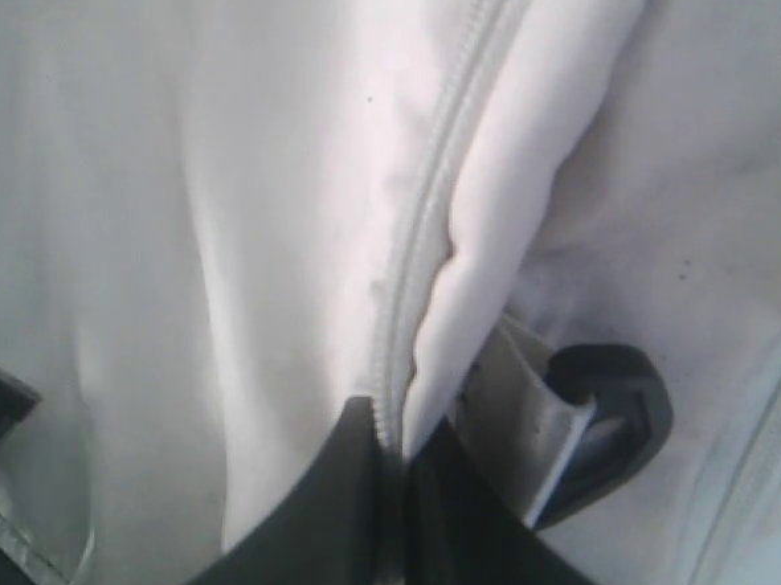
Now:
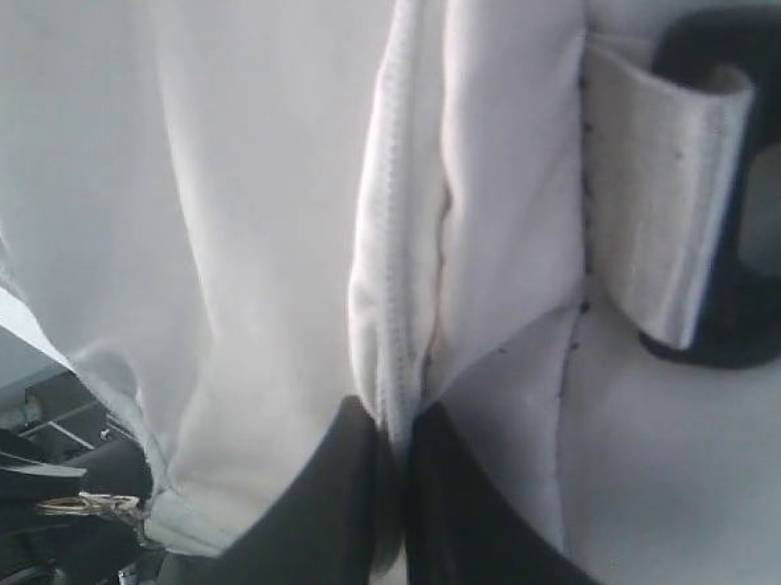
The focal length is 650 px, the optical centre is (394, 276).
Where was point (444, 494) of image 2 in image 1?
on the gripper
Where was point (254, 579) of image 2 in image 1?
on the gripper
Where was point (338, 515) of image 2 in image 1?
on the gripper
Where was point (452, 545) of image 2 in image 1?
on the gripper
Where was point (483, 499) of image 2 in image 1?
on the gripper
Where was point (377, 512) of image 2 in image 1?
on the gripper
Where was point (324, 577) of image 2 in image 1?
on the gripper
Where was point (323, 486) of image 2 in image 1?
on the gripper
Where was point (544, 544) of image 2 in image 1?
on the gripper
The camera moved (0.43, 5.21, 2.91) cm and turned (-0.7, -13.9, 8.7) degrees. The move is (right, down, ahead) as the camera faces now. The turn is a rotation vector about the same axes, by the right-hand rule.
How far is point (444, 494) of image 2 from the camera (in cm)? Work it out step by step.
In image 1: it moves with the camera, so can't triangulate
Depth ≈ 8.5 cm
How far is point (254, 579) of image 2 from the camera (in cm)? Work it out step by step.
In image 1: it moves with the camera, so can't triangulate
Depth ≈ 6.4 cm
